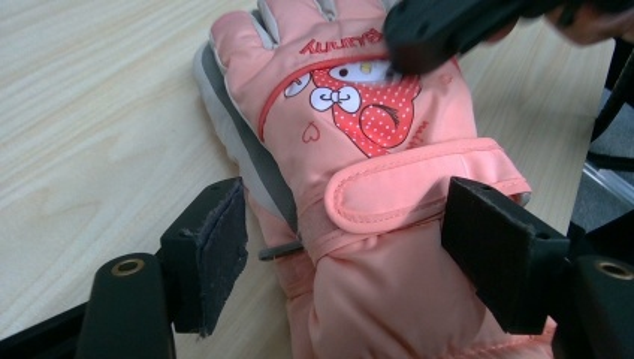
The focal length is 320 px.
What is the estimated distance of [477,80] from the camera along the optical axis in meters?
0.266

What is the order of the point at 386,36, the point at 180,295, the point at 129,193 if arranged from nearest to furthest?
the point at 180,295 → the point at 386,36 → the point at 129,193

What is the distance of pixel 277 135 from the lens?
0.337 ft

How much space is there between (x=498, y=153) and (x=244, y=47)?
4.09 inches

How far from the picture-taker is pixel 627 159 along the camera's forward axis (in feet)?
2.887

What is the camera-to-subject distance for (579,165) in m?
0.255

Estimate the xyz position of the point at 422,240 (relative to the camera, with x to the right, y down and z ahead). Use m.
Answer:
(0.028, 0.016, 0.085)

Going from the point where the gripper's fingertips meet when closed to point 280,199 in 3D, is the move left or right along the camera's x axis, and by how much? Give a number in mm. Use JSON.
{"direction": "left", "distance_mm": 26}

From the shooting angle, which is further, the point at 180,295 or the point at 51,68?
the point at 51,68

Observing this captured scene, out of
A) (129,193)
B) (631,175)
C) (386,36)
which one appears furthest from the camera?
(631,175)

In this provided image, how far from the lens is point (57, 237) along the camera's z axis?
0.482ft

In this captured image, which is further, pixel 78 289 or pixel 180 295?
pixel 78 289

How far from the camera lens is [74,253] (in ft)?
0.479

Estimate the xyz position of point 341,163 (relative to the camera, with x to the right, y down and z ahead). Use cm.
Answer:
(0.7, -0.4, 9.2)

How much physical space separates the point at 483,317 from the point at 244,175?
0.373 feet

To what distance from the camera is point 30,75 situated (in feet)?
0.571

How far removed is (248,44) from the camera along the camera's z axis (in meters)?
0.135

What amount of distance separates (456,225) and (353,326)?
3.7 cm

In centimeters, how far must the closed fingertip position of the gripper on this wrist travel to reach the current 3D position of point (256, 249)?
7.4

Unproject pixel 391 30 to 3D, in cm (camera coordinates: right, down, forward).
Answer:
(2.4, -4.7, 10.3)

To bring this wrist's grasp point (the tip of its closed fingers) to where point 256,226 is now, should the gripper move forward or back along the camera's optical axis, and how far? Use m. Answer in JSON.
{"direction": "forward", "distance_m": 0.057}

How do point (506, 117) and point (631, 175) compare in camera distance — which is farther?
point (631, 175)

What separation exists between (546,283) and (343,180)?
0.159 feet

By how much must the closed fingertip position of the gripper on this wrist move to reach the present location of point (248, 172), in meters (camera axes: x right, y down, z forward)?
(-0.042, -0.010, 0.039)

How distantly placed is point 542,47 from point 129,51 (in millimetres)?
356

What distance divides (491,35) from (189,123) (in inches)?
6.06

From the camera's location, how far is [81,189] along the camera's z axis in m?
0.157
